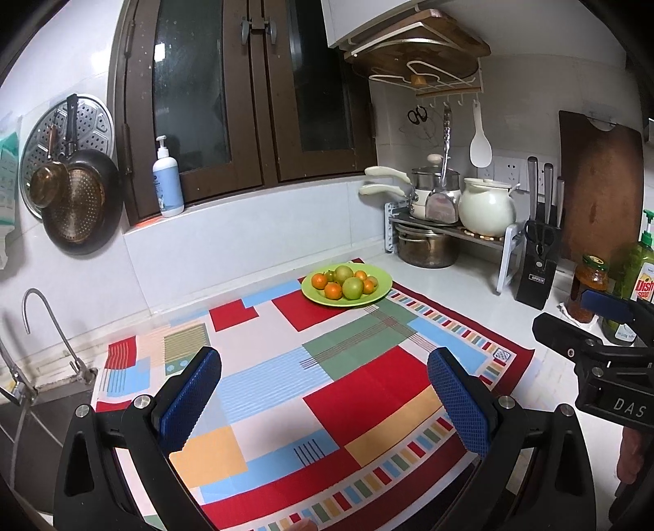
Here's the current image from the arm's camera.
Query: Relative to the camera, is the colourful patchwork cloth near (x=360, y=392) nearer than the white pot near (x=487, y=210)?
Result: yep
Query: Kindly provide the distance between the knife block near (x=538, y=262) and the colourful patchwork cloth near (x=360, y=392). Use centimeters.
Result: approx. 46.6 cm
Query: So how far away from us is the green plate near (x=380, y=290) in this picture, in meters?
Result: approx. 0.569 m
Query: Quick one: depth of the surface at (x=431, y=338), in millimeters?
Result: approx. 418 mm
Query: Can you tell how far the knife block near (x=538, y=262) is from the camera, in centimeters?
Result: approx. 40.0 cm
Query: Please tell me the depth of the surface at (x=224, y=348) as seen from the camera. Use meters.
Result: approx. 0.446 m
